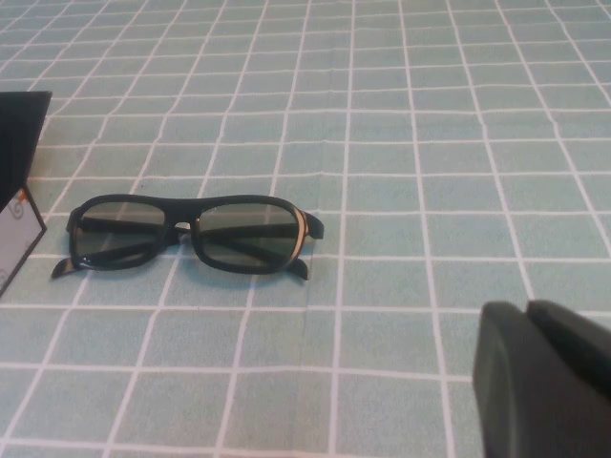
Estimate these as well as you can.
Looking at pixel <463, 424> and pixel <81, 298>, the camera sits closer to pixel <463, 424>.
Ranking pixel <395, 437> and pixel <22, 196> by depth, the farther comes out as pixel <22, 196>.
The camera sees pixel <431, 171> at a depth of 38 centimetres.
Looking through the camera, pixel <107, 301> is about 31 centimetres away.
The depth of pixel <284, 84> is 50 centimetres.
